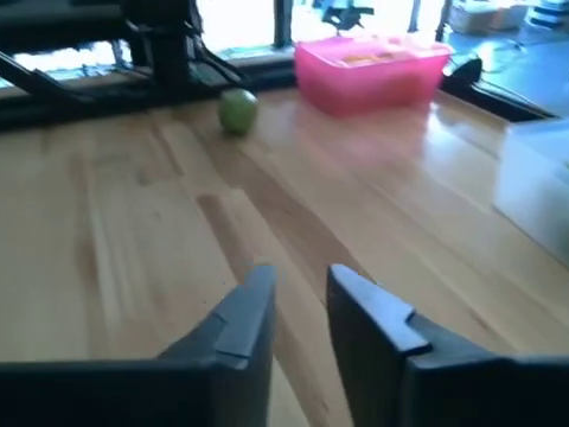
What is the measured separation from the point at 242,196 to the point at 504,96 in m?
0.384

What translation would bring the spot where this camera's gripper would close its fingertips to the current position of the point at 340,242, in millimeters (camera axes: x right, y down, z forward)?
(37, 4, 196)

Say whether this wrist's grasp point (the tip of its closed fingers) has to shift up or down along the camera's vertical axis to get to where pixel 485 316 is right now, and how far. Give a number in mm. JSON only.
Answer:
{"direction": "down", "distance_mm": 47}

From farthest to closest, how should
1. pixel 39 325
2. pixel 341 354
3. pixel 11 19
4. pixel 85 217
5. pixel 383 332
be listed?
pixel 11 19 > pixel 85 217 > pixel 39 325 > pixel 341 354 > pixel 383 332

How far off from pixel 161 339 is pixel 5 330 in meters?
0.099

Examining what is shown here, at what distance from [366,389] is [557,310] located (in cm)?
24.8

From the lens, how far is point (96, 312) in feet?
0.798

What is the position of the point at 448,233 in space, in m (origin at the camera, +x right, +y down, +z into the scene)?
(0.133, 0.016, 0.319)

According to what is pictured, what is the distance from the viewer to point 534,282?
27.8 centimetres

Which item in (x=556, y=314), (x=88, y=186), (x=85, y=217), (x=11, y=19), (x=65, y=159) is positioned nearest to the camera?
(x=556, y=314)

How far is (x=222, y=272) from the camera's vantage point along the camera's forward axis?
27.5 centimetres

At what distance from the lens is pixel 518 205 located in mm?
320

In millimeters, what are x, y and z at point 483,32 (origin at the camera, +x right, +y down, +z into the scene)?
(2327, -2125, 4614)

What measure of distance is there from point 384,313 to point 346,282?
0.68 inches

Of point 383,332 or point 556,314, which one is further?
point 556,314

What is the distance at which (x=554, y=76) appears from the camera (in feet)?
11.169

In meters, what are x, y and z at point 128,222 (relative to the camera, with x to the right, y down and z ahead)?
(-0.131, 0.008, 0.318)

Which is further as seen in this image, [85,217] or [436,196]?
[436,196]

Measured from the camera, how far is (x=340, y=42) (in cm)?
57.2

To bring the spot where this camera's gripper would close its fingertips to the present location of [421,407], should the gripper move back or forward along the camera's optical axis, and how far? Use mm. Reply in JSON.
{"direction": "back", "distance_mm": 54}

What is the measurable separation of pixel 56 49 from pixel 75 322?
2.207 ft

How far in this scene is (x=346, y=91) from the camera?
1.561 feet

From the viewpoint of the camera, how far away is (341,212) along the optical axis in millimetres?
335

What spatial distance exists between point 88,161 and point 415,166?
0.340m

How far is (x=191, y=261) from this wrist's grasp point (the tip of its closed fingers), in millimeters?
189

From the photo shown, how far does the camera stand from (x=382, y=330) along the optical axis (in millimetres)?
68

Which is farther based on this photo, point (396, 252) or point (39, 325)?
point (396, 252)
